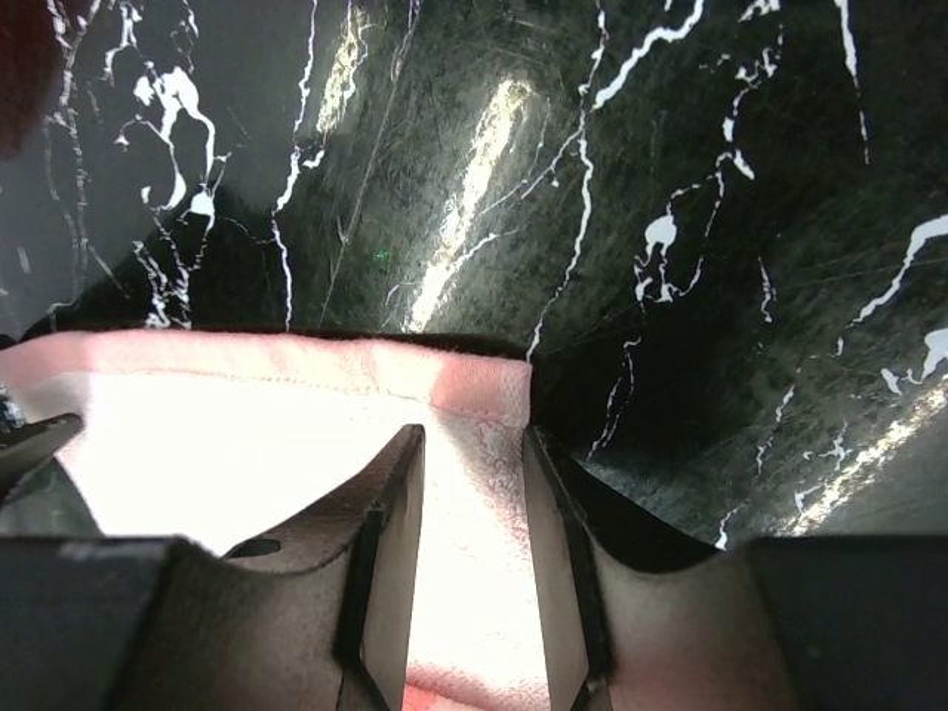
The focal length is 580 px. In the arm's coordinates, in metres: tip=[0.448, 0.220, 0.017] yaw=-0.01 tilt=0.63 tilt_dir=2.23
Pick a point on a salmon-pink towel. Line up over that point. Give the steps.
Salmon-pink towel: at (218, 433)
Going straight down, the gripper lands at: (484, 424)
Offset right in the picture ≈ -0.106 m
Offset up in the picture ≈ -0.028 m
Picture right, in the arm's axes = (cos(yaw), sin(yaw)) = (cos(-0.01), sin(-0.01)) = (1.000, -0.010)
Picture up, in the arm's axes = (-sin(yaw), cos(yaw)) = (0.010, 1.000)
Move = offset right × picture right + offset up × picture up = -0.106 × (1.000, -0.010) + (-0.028) × (0.010, 1.000) = (-0.106, -0.027) m
Goal = tip + move = (0.448, 0.220) + (-0.106, -0.027) = (0.342, 0.193) m
Distance to move = √((-0.106)² + (-0.027)²) = 0.109 m
Lined up to begin with (within 0.02 m)? 0.109 ≥ 0.02, so no
